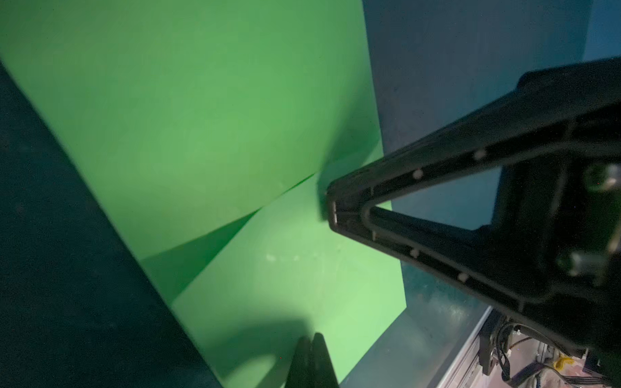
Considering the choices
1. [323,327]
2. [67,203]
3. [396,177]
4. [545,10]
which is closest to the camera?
[67,203]

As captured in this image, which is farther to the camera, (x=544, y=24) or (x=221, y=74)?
(x=544, y=24)

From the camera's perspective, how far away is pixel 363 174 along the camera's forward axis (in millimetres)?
78

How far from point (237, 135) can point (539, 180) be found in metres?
0.081

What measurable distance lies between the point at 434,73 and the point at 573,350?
0.116 metres

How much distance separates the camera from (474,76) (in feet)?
0.481

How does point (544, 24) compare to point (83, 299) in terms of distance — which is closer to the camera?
point (83, 299)

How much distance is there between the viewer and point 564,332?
5.9 centimetres

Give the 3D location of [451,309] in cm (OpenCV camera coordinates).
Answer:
(11.5, 8.9, 18.2)

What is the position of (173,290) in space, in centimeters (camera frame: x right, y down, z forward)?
(-3.7, 2.5, 6.1)

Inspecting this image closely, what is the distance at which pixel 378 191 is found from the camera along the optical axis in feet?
0.251

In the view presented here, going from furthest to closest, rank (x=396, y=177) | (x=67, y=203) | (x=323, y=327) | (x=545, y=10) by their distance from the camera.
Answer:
(x=545, y=10) → (x=323, y=327) → (x=396, y=177) → (x=67, y=203)

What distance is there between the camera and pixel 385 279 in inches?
4.70

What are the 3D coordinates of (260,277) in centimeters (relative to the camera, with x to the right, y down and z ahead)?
(-1.7, 2.7, 7.6)

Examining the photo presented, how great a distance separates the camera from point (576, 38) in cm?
28.5

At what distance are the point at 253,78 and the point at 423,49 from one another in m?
0.091

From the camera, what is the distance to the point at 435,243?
0.074m

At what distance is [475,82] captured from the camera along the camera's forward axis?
14.9 centimetres

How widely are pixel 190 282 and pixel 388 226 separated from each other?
0.063 metres

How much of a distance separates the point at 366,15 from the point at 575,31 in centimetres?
36.6

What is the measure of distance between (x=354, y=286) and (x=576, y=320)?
6.9cm

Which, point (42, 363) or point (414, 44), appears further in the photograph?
point (414, 44)

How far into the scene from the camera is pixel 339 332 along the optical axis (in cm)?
10.3
